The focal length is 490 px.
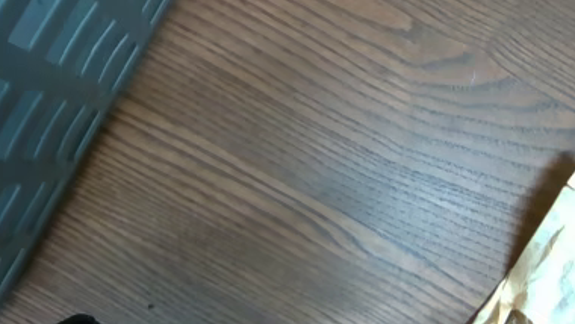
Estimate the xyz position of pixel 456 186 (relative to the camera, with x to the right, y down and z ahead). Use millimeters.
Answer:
(101, 15, 284)

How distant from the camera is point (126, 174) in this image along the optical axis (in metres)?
0.289

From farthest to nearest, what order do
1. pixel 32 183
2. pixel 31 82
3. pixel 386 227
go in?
pixel 386 227
pixel 32 183
pixel 31 82

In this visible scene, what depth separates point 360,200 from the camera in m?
0.285

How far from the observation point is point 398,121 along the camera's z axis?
28.7 cm

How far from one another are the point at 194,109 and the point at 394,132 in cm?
11.6

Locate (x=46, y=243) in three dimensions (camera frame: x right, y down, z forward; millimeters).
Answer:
(-133, 45, 289)

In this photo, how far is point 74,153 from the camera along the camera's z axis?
26.4 cm

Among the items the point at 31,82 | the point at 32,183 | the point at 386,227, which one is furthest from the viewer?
the point at 386,227

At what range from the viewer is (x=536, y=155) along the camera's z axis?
283 millimetres

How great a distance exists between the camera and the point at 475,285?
281 mm

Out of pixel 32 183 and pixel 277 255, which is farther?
pixel 277 255

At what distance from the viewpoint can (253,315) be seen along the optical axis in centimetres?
28.4

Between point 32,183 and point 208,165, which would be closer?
point 32,183

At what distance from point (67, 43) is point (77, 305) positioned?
0.530ft

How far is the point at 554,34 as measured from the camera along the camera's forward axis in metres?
0.287

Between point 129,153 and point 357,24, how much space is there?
0.151 metres

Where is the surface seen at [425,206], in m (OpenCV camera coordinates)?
(0.082, 0.026, 0.284)

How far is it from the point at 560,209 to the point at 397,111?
0.107 m

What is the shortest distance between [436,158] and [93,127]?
0.191 metres

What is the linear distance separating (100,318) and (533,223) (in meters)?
0.257

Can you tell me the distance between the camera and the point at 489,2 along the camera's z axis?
0.289 m

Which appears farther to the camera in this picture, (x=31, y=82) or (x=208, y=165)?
(x=208, y=165)
